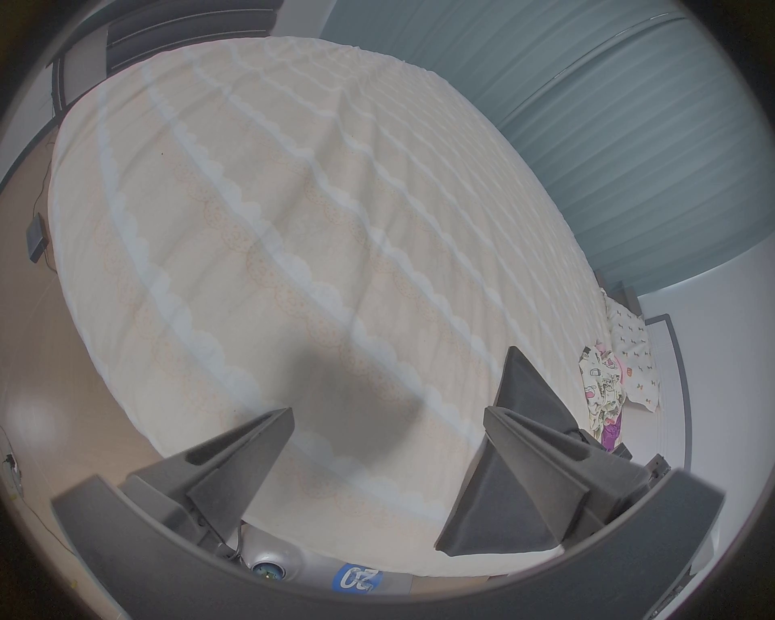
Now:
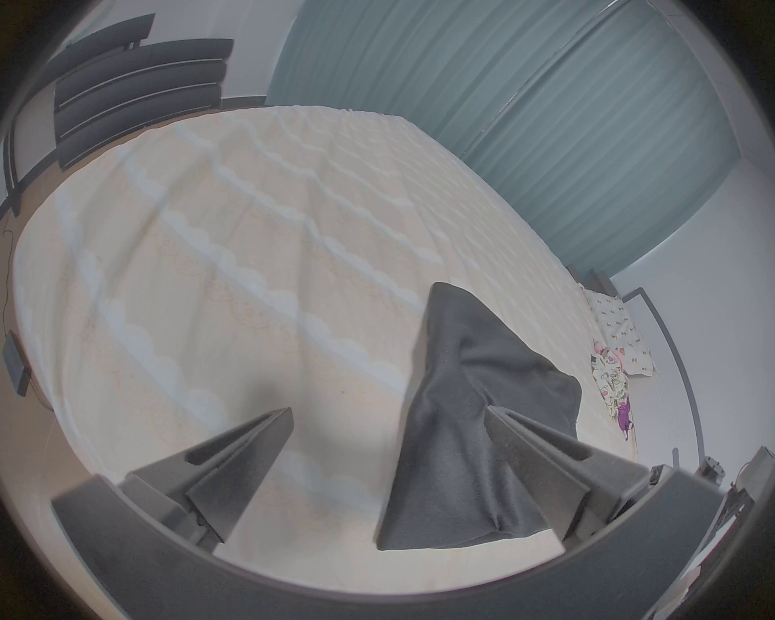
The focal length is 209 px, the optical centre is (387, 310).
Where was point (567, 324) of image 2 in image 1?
[554, 292]
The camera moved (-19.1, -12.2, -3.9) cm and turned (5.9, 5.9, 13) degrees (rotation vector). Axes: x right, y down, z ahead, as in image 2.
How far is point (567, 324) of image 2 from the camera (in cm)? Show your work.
Match in image 1: (554, 292)
Lens distortion: too large to triangulate
Depth ≈ 49.0 cm
